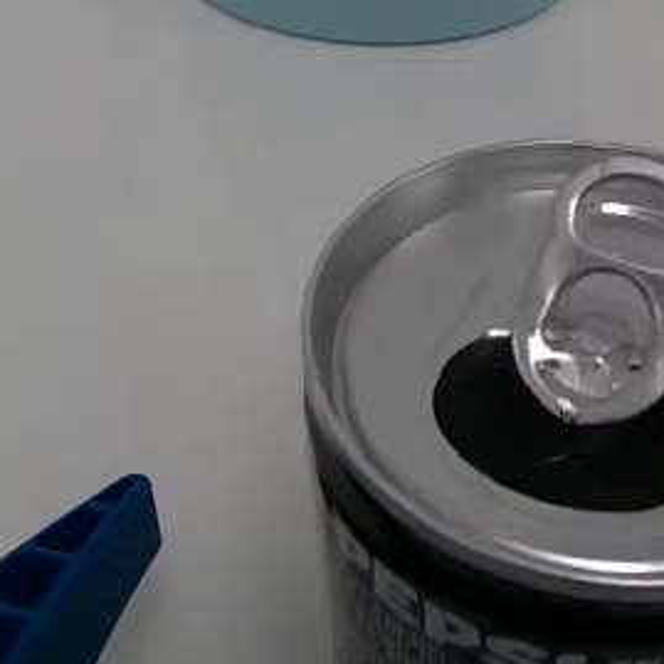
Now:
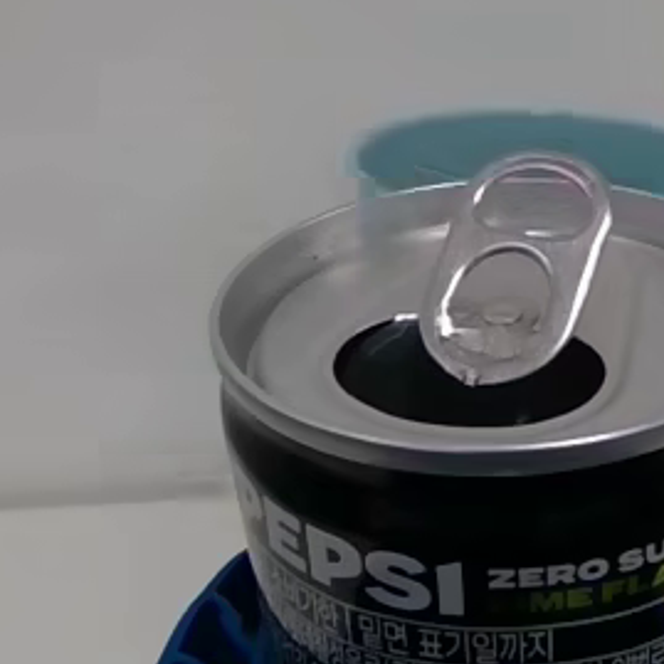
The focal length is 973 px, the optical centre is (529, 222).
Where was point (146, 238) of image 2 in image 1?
out of view
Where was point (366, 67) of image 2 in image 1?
out of view
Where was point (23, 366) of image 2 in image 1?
out of view
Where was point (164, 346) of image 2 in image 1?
out of view
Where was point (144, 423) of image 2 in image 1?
out of view
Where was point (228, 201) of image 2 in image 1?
out of view
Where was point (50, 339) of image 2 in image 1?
out of view
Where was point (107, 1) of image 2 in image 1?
out of view
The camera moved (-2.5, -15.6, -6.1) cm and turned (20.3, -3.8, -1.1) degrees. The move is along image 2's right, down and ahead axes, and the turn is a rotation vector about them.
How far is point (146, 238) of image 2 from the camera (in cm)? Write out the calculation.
Match in image 1: out of view, so can't triangulate
Estimated depth ≈ 46.9 cm
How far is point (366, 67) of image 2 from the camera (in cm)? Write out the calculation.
Match in image 1: out of view, so can't triangulate
Estimated depth ≈ 45.9 cm
